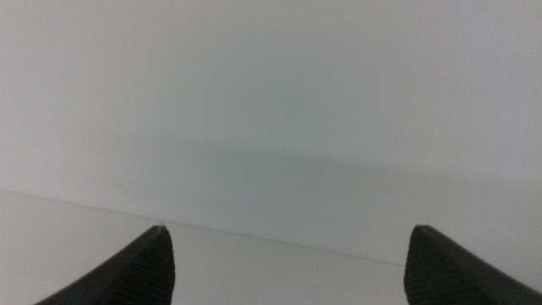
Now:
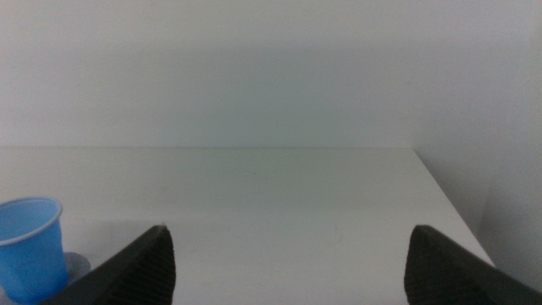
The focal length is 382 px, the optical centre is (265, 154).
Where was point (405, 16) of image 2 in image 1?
[494, 156]
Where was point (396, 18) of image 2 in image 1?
[485, 156]
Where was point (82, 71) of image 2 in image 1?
[165, 156]
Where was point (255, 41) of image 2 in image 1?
[332, 155]
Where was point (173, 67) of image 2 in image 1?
[248, 166]
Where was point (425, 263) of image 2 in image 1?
on the gripper
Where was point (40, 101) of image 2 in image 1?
[122, 174]
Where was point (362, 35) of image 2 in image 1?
[444, 166]
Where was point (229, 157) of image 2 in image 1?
[288, 258]
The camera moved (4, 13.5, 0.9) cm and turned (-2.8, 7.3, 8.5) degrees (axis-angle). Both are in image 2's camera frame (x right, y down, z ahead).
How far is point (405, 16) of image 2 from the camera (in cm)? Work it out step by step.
Same point in image 1: (494, 156)
Lens distortion: small
With the camera's turn undone = (494, 156) rotated by (2.8, -7.3, -8.5) degrees = (430, 109)
Disparity in y = 109 - 16 = 93 px
Pixels from centre = 109 - 154 = -45 px
Depth = (focal length * move down - pixels from centre * move ahead) / disparity = (382 * 13.5 - (-45) * 0.9) / 93 = (5157 - (-40.5)) / 93 = 5197.5 / 93 = 55.9 cm
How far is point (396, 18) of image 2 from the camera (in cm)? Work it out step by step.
Same point in image 1: (485, 156)
Lens distortion: small
With the camera's turn undone = (485, 156) rotated by (2.8, -7.3, -8.5) degrees = (422, 111)
Disparity in y = 111 - 18 = 93 px
Pixels from centre = 111 - 154 = -43 px
Depth = (focal length * move down - pixels from centre * move ahead) / disparity = (382 * 13.5 - (-43) * 0.9) / 93 = (5157 - (-38.7)) / 93 = 5195.7 / 93 = 55.9 cm
